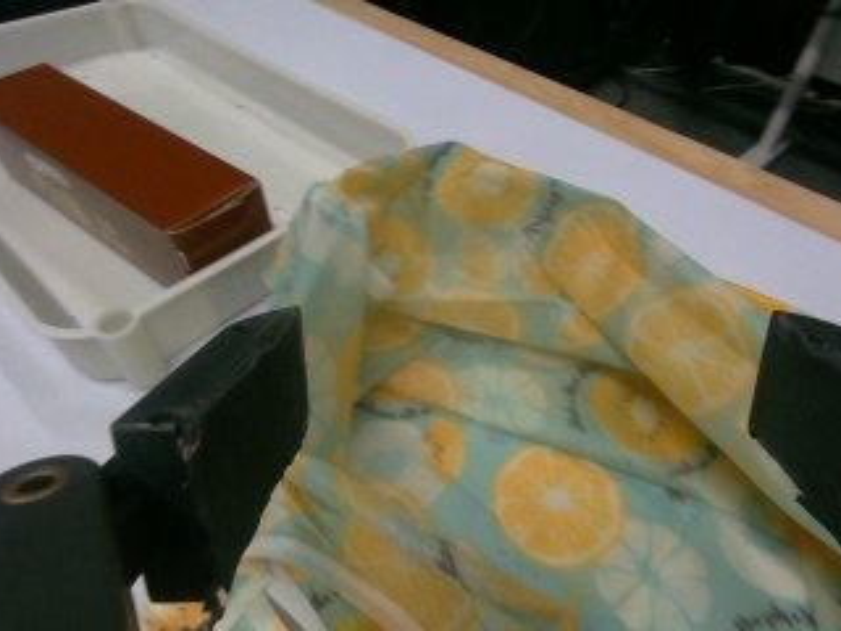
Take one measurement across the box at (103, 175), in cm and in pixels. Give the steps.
Real size ≈ 6.5 cm
Endpoints: (74, 220), (143, 117)
Size in the image = sqrt((143 - 74)^2 + (220 - 117)^2) = 124 px
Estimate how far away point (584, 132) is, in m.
0.424
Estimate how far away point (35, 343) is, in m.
0.263
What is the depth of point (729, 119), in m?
1.741
